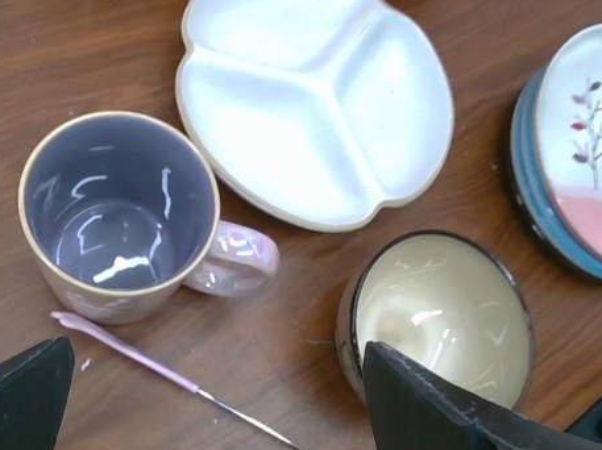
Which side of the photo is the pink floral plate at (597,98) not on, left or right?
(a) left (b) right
(a) left
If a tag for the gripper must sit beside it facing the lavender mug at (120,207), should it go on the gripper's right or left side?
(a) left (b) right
(a) left
